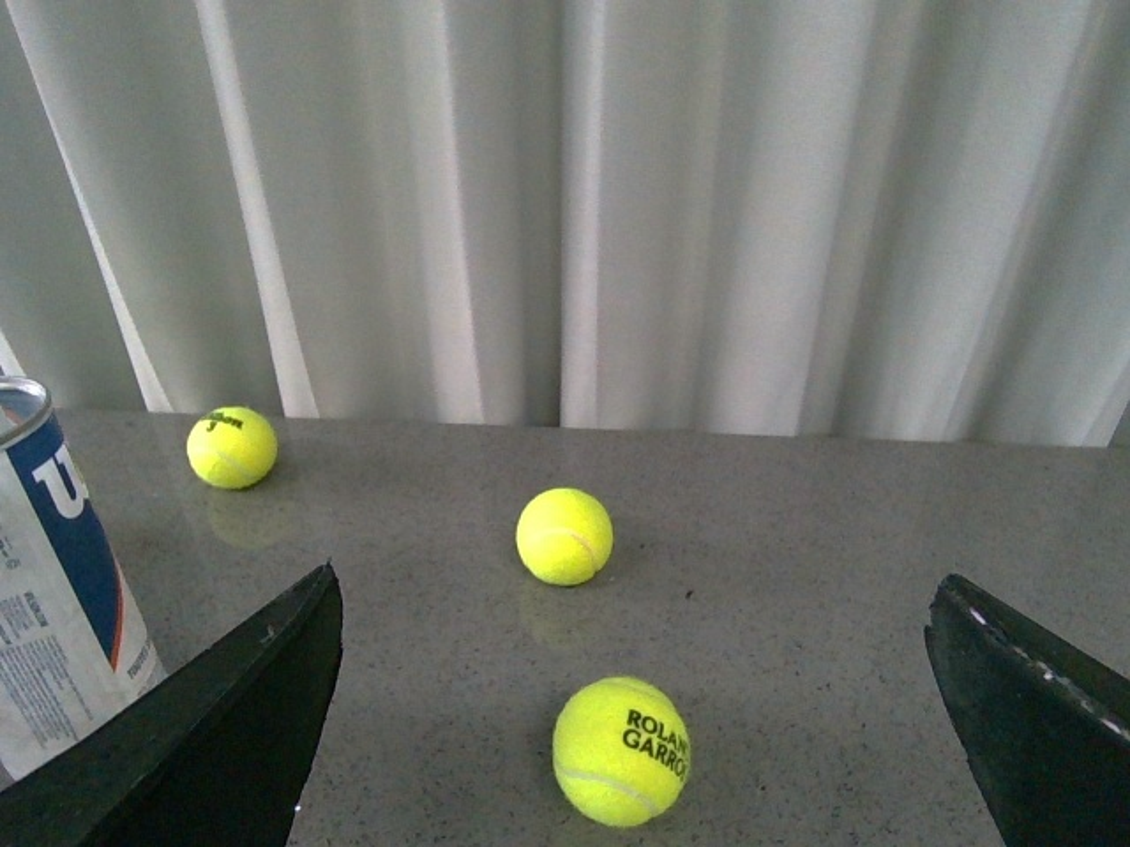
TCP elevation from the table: 0.27 metres.
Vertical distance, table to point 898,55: 0.34 metres.
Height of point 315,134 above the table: 0.27 metres.
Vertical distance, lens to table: 0.34 metres.
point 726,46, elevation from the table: 0.34 metres.
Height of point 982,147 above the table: 0.28 metres.
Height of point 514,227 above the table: 0.20 metres.
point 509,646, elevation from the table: 0.00 metres.
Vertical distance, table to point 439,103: 0.30 metres.
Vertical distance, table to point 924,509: 0.00 metres.
